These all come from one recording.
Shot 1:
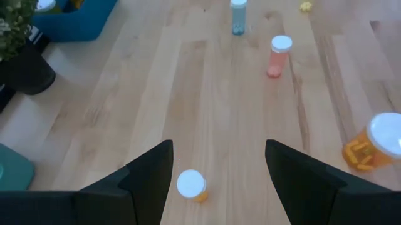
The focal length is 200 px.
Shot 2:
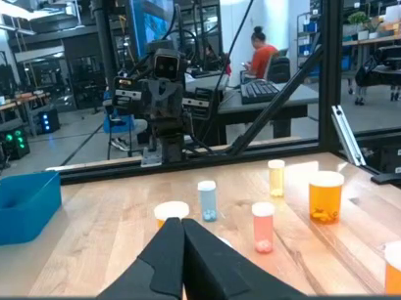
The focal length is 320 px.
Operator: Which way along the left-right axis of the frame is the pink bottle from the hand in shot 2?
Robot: Right
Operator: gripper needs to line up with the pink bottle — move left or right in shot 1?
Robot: Right
